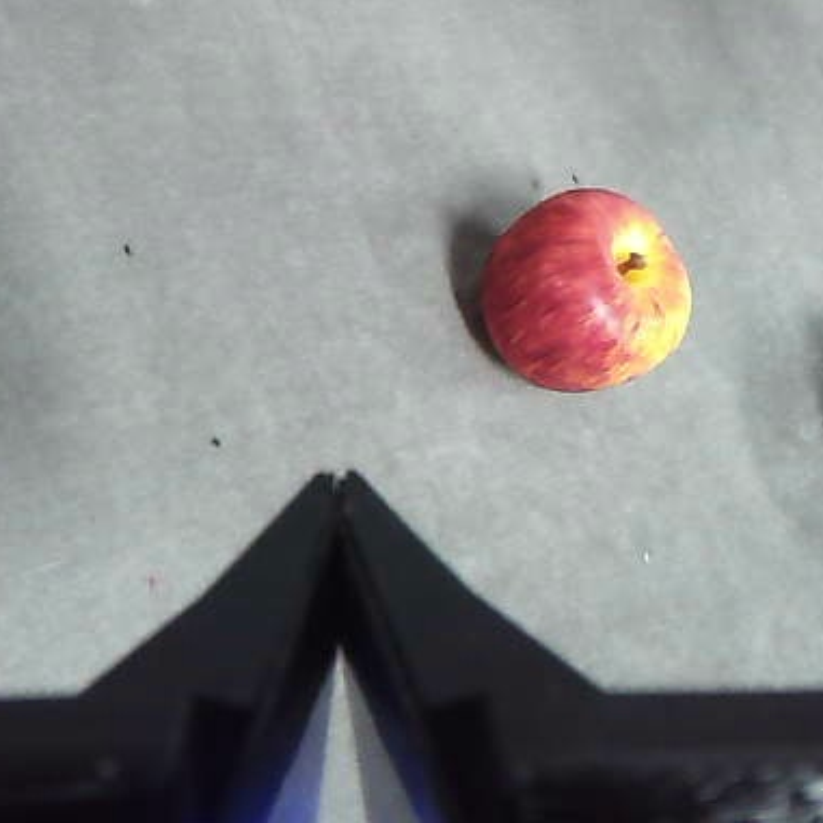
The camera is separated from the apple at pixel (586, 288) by 35.3 cm.
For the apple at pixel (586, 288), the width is 7.6 cm.
